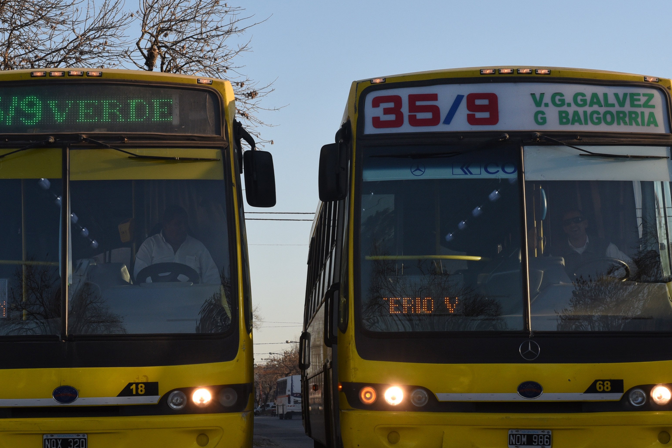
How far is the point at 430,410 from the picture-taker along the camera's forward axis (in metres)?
8.24

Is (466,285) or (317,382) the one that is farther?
(317,382)

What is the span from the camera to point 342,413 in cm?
845

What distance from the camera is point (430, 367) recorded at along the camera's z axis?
8.28 meters

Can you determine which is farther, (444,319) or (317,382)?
(317,382)

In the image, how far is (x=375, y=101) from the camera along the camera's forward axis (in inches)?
351

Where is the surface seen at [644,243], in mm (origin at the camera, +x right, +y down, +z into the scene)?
(2282, 147, 8707)

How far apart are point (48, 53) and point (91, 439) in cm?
1347

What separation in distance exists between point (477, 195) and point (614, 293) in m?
1.22

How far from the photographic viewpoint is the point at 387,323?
8.44m

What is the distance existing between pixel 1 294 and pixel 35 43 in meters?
12.8

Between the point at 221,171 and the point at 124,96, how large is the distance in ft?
3.20

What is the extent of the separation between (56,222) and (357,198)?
2.25 m

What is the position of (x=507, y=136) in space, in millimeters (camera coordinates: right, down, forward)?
(1289, -661, 8844)

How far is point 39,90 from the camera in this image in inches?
351

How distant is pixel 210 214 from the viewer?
8748mm

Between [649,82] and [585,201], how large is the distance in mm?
1109

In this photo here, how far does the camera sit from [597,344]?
8356mm

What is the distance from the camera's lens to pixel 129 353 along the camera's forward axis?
825 centimetres

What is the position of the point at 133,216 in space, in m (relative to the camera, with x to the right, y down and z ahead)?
(-1.52, -0.06, 8.66)

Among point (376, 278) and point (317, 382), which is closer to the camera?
point (376, 278)
